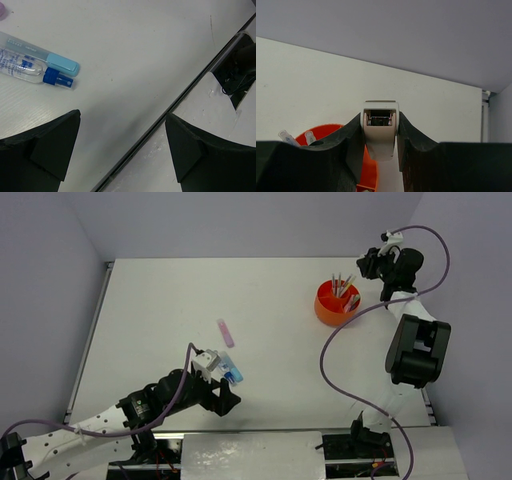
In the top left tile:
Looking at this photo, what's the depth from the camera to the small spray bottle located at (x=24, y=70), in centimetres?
Looks like 20.0 cm.
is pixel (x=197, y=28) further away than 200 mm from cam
yep
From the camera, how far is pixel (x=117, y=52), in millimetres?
Estimated at 285 mm.
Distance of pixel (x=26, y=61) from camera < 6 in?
nope
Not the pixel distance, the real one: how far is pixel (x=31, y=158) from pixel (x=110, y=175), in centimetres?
My estimate is 19.4 cm.
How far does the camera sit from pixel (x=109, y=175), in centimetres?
Estimated at 24.6 cm.
